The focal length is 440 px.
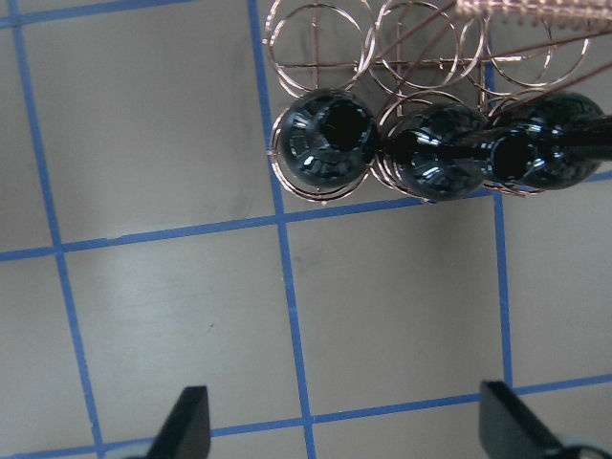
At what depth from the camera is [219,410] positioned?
51.9 centimetres

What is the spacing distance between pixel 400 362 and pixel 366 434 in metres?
0.097

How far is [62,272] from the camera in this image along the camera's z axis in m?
0.491

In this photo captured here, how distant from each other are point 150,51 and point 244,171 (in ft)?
0.508

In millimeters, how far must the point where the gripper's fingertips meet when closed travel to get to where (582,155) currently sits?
217

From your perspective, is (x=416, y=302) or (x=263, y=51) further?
(x=416, y=302)

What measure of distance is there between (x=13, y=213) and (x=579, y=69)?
0.626m

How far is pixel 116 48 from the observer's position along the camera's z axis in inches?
17.98

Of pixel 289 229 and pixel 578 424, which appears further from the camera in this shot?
pixel 578 424

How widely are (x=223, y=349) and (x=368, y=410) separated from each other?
185 mm

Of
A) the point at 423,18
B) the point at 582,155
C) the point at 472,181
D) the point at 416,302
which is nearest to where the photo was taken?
the point at 582,155

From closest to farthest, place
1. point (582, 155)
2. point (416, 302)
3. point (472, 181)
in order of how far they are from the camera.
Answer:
point (582, 155) < point (472, 181) < point (416, 302)

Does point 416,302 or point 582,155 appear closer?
point 582,155

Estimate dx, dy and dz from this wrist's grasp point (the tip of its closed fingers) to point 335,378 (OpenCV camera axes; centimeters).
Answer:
(2.0, 11.5, 35.6)

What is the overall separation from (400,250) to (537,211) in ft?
0.516

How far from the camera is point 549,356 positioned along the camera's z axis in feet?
1.697

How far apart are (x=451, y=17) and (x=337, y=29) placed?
0.119 meters

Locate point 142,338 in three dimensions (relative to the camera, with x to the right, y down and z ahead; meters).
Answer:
(-0.187, 0.123, 0.504)

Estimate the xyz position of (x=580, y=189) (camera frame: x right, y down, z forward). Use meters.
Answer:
(0.301, -0.044, 0.488)

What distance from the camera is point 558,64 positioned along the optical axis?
1.530ft

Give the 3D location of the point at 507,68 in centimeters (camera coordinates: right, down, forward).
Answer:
(20.9, -16.9, 46.6)

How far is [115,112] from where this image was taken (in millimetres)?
466

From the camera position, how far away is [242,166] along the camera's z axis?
18.80 inches

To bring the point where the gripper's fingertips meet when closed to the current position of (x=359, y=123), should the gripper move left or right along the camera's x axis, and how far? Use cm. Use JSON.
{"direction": "right", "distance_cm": 2.4}

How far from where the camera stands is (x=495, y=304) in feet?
1.661

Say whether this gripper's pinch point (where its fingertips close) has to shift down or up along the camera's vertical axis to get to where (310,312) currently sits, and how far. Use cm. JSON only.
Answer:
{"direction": "down", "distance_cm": 3.6}

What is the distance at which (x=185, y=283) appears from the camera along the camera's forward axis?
496mm
